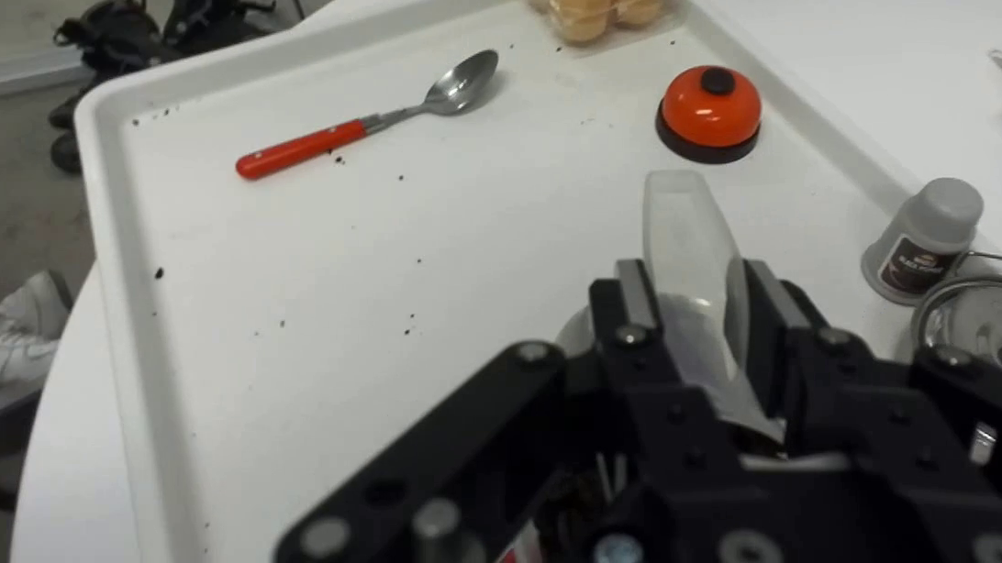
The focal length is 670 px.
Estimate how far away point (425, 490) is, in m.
0.089
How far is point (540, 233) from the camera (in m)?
0.420
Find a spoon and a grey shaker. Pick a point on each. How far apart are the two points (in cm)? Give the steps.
Spoon: at (453, 86), depth ~ 47.8 cm
Grey shaker: at (923, 237), depth ~ 35.3 cm
Difference in the image plane ~ 28.8 cm
Depth difference = 47.8 - 35.3 = 12.5 cm
Distance = sqrt(difference in the image plane**2 + depth difference**2) = sqrt(28.8**2 + 12.5**2) = 31.4 cm
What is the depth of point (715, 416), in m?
0.099
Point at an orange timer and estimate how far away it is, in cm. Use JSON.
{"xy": [712, 109], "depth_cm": 43.1}
